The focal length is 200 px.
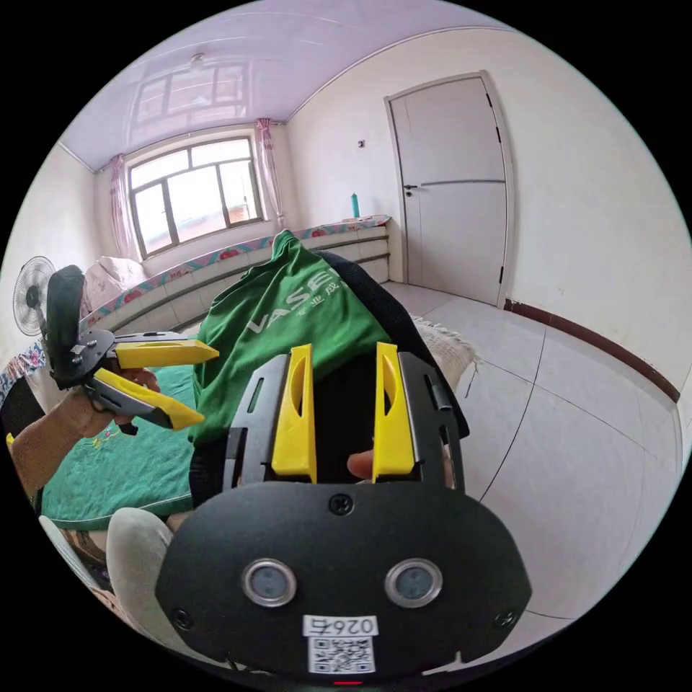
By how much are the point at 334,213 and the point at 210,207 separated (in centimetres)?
283.4

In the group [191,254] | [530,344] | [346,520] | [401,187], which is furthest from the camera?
[191,254]

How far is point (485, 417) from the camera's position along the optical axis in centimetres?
99.1

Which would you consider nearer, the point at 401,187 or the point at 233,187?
the point at 401,187

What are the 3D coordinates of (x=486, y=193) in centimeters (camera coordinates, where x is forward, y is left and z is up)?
(150.0, -148.9, 170.4)

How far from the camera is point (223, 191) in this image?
10.457 feet

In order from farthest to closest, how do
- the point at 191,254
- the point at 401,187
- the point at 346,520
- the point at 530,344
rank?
1. the point at 191,254
2. the point at 401,187
3. the point at 530,344
4. the point at 346,520

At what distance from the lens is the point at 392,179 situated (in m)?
2.245

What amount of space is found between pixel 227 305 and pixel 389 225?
2.987m

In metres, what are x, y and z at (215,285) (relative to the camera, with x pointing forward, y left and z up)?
(1.803, 1.409, 0.681)

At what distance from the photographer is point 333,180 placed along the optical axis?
299.4 centimetres

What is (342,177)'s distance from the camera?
9.235 feet

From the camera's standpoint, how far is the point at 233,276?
189.5cm

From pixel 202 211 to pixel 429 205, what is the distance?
178.26 inches

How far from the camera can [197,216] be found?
3.113m

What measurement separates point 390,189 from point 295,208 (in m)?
2.779

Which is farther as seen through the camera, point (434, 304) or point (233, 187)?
point (233, 187)

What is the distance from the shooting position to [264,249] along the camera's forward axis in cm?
198.2

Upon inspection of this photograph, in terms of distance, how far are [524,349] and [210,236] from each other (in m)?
5.467

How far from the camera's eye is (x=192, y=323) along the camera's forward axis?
5.821 feet

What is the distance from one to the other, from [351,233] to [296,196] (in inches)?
109.70

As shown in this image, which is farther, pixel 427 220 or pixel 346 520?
pixel 427 220

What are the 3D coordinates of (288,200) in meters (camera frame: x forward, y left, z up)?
(3.908, 1.426, 3.528)
